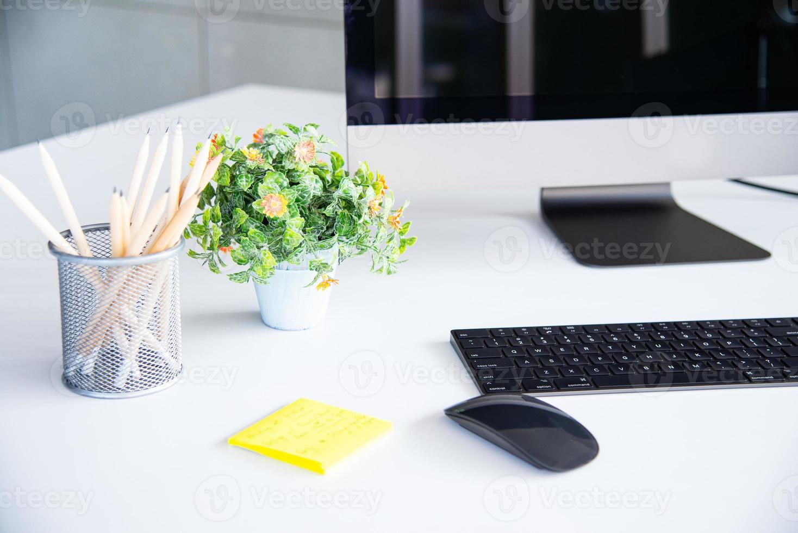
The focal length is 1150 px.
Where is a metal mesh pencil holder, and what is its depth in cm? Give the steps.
Location: (119, 318)
Endpoints: (107, 224), (129, 396)
Size in pixels = sqrt((129 - 107)^2 + (396 - 224)^2) = 173 px
Physical size: about 11.6 cm
Distance = focal length * physical size / size in pixels = 1150 * 11.6 / 173 = 77.1 cm
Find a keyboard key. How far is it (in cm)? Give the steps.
Location: (504, 373)
Endpoints: (477, 375), (534, 374)
Size in pixels = sqrt((534 - 477)^2 + (375 - 374)^2) = 57 px
Physical size: about 3.9 cm
Distance = focal length * physical size / size in pixels = 1150 * 3.9 / 57 = 78.7 cm
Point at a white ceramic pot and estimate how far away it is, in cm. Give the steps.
Location: (294, 295)
Endpoints: (267, 324), (337, 247)
Size in pixels = sqrt((337 - 267)^2 + (324 - 247)^2) = 104 px
Physical size: about 7.9 cm
Distance = focal length * physical size / size in pixels = 1150 * 7.9 / 104 = 87.4 cm
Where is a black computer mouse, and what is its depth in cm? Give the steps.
Location: (528, 429)
Endpoints: (450, 407), (597, 453)
Size in pixels = sqrt((597 - 450)^2 + (453 - 407)^2) = 154 px
Physical size: about 9.5 cm
Distance = focal length * physical size / size in pixels = 1150 * 9.5 / 154 = 70.9 cm
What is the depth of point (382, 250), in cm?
87.3
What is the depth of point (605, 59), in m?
1.082
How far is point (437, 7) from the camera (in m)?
1.039
